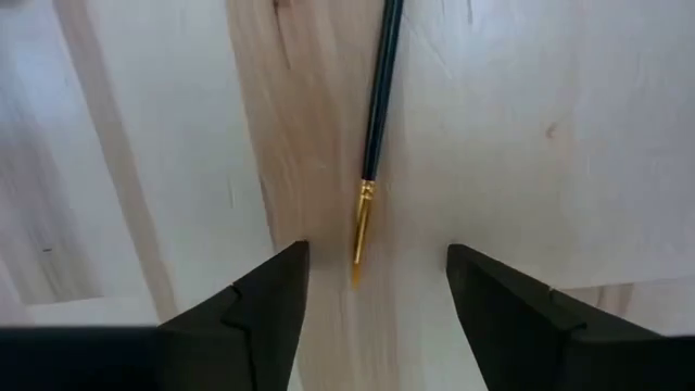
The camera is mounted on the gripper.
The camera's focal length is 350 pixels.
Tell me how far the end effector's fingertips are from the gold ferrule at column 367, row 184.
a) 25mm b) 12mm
a) 25mm
